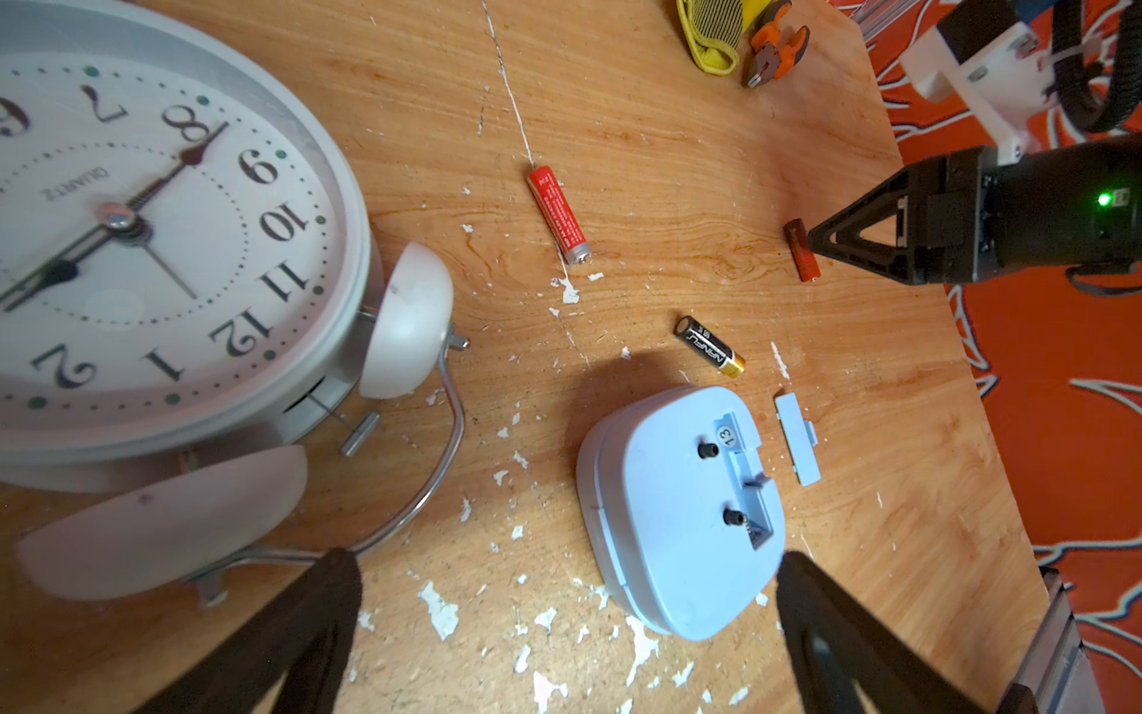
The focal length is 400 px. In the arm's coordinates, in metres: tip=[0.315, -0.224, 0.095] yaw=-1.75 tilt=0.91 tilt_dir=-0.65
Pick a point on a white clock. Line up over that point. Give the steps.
White clock: pixel (188, 244)
Going straight down, the gripper lands at: (477, 536)
Offset right in the picture ≈ -0.093 m
Offset up in the picture ≈ 0.073 m
Picture right, in the arm's axes = (cos(yaw), sin(yaw)) = (cos(-1.75), sin(-1.75)) = (-0.178, -0.984)
Picture up, in the arm's axes = (-sin(yaw), cos(yaw)) = (0.984, -0.178)
Move = offset right * picture right + offset up * picture up = -0.093 * (-0.178, -0.984) + 0.073 * (0.984, -0.178) = (0.088, 0.079) m
Goal = tip + move = (0.315, -0.224) + (0.088, 0.079) = (0.403, -0.145) m
Distance to move = sqrt(0.088^2 + 0.079^2) = 0.118 m
Lined up before the move (within 0.02 m)? 0.118 >= 0.02, so no
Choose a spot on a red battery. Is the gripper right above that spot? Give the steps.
Red battery: pixel (541, 182)
Going straight down, the gripper lands at: (477, 536)
Offset right in the picture ≈ 0.017 m
Offset up in the picture ≈ 0.154 m
Picture right, in the arm's axes = (cos(yaw), sin(yaw)) = (cos(-1.75), sin(-1.75)) = (-0.178, -0.984)
Picture up, in the arm's axes = (-sin(yaw), cos(yaw)) = (0.984, -0.178)
Move = offset right * picture right + offset up * picture up = 0.017 * (-0.178, -0.984) + 0.154 * (0.984, -0.178) = (0.149, -0.044) m
Goal = tip + move = (0.315, -0.224) + (0.149, -0.044) = (0.464, -0.268) m
Distance to move = sqrt(0.149^2 + (-0.044)^2) = 0.155 m
Lined up (within 0.02 m)? 0.155 >= 0.02, so no
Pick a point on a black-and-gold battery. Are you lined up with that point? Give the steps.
Black-and-gold battery: pixel (692, 333)
Going straight down, the gripper lands at: (477, 536)
Offset right in the picture ≈ 0.115 m
Offset up in the picture ≈ 0.096 m
Picture right, in the arm's axes = (cos(yaw), sin(yaw)) = (cos(-1.75), sin(-1.75)) = (-0.178, -0.984)
Picture up, in the arm's axes = (-sin(yaw), cos(yaw)) = (0.984, -0.178)
Move = offset right * picture right + offset up * picture up = 0.115 * (-0.178, -0.984) + 0.096 * (0.984, -0.178) = (0.074, -0.130) m
Goal = tip + move = (0.315, -0.224) + (0.074, -0.130) = (0.389, -0.354) m
Distance to move = sqrt(0.074^2 + (-0.130)^2) = 0.150 m
Lined up (within 0.02 m)? 0.150 >= 0.02, so no
